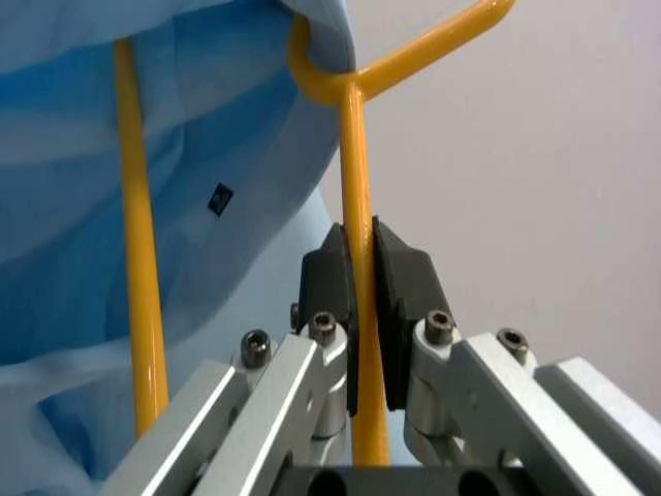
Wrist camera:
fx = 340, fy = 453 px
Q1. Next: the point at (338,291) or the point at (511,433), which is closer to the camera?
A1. The point at (511,433) sits closer.

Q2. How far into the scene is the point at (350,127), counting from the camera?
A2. About 14.0 cm from the camera.

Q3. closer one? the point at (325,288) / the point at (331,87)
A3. The closer one is the point at (325,288).

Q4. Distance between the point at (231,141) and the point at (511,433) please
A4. I'd say 16.9 cm.

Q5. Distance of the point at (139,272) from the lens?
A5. Around 13.2 cm.

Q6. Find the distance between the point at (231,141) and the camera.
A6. Depth: 18.8 cm.

